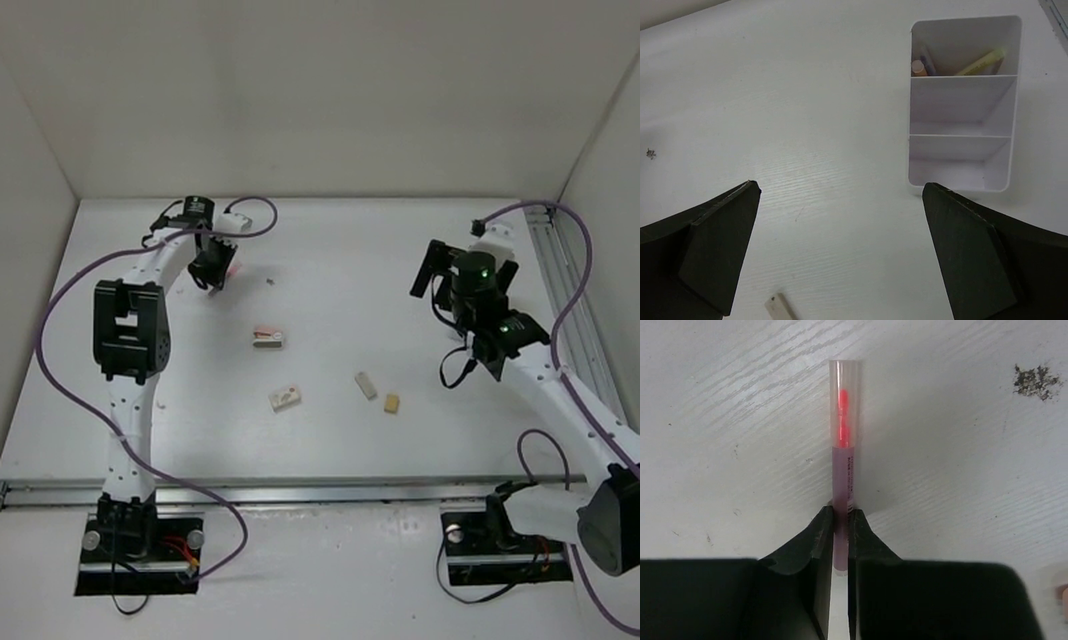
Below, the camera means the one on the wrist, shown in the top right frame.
Query: How far away is the orange pen seen at 919,67 from the hand's fingertips? In cm, please. Answer in JSON.
Result: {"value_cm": 16.7}
Query: What is the remaining forward travel for the fingers to reach the yellow-green pen seen at 981,62? In cm, please. Answer in JSON.
Result: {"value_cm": 17.4}
Query: For alignment with the white divided bin seen at 962,181, what lateral step should the arm take? In cm, please. Answer in JSON. Use signs: + is right.
Result: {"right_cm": 14.6}
Query: State whether the yellow-green pen seen at 981,62 appears left or right of the gripper. Answer in JSON.
Result: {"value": "right"}
Query: Moving forward 20cm along where it's aimed, does the hand stay short of the white divided bin seen at 962,181? Answer in JSON.
Result: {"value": false}
